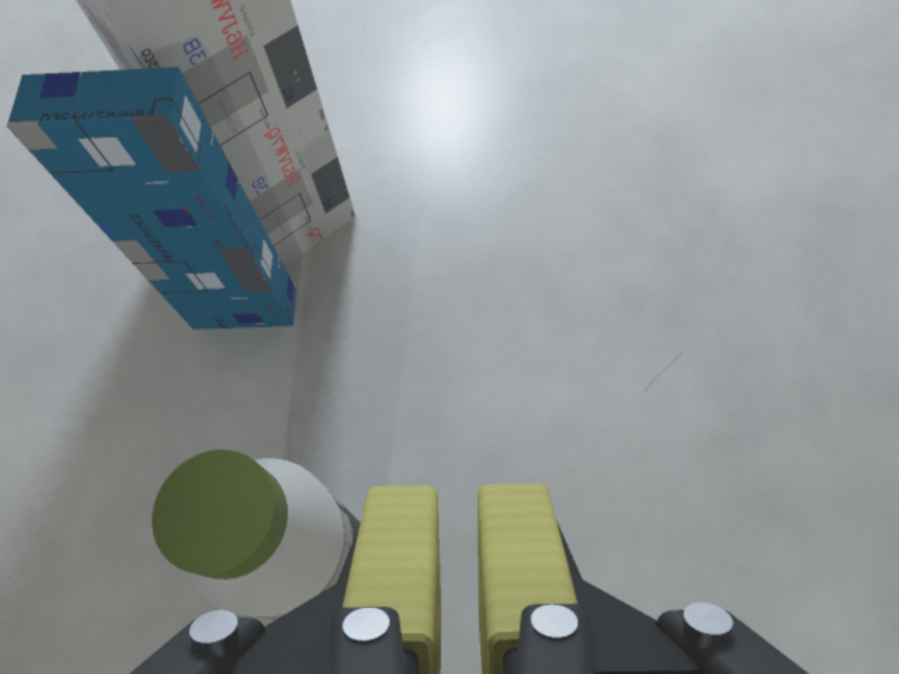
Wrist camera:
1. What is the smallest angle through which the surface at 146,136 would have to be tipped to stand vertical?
0°.
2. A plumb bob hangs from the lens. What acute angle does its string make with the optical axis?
24°.
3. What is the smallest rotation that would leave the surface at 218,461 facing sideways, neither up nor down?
90°.
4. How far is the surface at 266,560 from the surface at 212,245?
13.2 cm.
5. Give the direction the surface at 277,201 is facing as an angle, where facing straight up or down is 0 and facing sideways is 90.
90°.
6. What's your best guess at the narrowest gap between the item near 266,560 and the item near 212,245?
8.7 cm.
